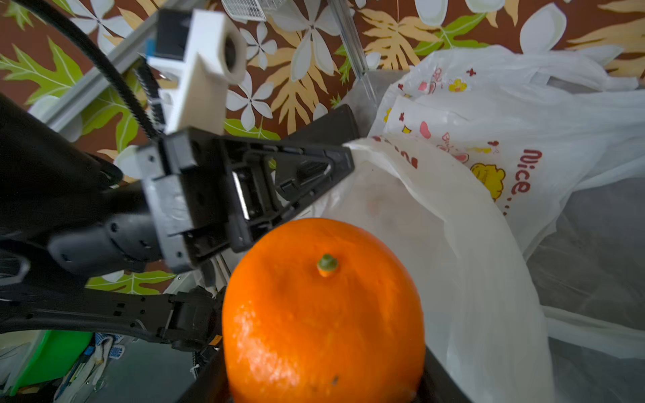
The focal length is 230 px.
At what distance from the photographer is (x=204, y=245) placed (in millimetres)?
121

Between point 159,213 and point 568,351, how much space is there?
16.19 inches

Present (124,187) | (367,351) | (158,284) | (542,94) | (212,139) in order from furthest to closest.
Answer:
(158,284) > (542,94) > (124,187) > (212,139) > (367,351)

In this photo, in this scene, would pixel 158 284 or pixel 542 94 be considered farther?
pixel 158 284

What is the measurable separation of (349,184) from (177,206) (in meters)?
0.099

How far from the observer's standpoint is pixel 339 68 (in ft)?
2.485

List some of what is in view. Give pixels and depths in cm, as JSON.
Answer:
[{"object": "small green stem stub", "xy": [328, 263], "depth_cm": 7.2}]

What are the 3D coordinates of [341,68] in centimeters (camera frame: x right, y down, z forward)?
(7.0, -41.7, 76.4)

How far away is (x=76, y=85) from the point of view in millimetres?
405

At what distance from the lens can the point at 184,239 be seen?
4.39 inches

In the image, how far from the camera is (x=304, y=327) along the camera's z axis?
2.37 inches

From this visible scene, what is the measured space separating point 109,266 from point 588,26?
2.264 feet

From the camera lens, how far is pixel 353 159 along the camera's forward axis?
0.146 metres

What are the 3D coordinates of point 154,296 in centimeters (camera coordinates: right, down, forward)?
(-27.4, 14.6, 37.1)

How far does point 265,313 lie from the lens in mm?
63

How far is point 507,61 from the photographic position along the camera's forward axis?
1.413 ft

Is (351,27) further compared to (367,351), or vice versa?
(351,27)

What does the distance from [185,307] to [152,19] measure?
503mm
